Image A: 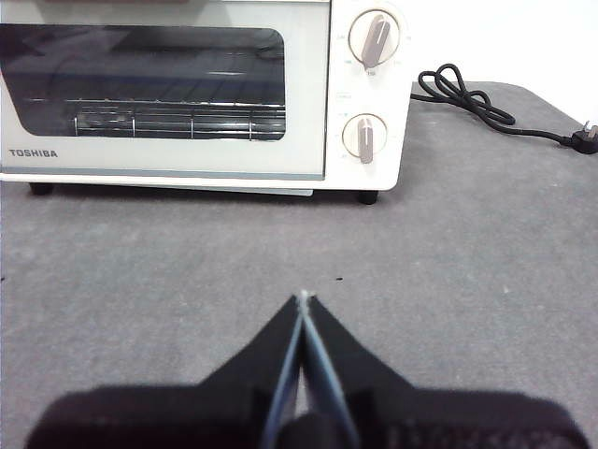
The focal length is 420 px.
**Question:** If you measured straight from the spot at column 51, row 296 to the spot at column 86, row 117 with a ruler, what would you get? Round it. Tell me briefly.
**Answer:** Straight line: 0.15 meters.

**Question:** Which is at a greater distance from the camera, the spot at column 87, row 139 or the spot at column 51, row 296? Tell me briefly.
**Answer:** I think the spot at column 87, row 139.

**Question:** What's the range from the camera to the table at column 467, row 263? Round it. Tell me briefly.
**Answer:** That's 0.34 meters.

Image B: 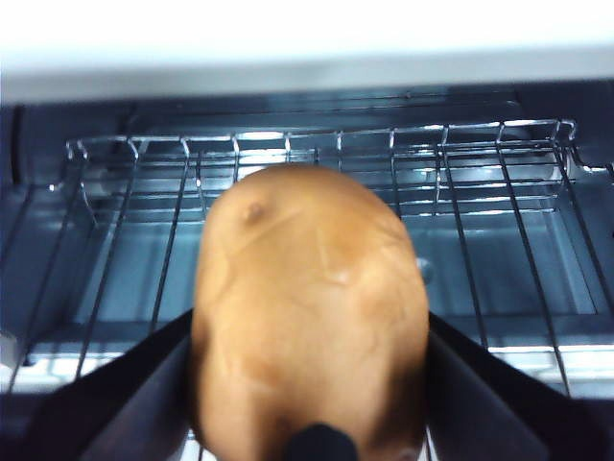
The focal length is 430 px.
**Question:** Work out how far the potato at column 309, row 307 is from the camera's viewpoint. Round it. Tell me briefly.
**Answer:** Roughly 0.08 meters.

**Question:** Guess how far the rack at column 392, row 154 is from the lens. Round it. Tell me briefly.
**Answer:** It's about 0.23 meters away.

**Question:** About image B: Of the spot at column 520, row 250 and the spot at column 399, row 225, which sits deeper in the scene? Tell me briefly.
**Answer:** The spot at column 520, row 250, it's more distant.

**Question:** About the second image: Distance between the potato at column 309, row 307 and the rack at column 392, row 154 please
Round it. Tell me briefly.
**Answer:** About 0.17 meters apart.

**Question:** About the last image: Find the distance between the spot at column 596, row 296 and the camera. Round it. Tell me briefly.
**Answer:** About 0.20 meters from the camera.

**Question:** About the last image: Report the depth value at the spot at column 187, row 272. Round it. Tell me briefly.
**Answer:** Somewhere near 0.22 meters.

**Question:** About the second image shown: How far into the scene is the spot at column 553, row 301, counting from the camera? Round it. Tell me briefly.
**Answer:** 0.20 meters, roughly.

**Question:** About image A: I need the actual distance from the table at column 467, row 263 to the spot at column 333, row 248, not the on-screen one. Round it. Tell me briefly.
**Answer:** That's roughly 0.11 meters.

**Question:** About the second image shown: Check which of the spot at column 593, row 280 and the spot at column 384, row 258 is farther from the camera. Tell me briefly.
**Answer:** The spot at column 593, row 280 is the more distant one.

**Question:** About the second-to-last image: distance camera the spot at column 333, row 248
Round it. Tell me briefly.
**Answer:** 0.35 meters from the camera.

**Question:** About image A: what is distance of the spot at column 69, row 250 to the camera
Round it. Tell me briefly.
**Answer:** Somewhere near 0.34 meters.

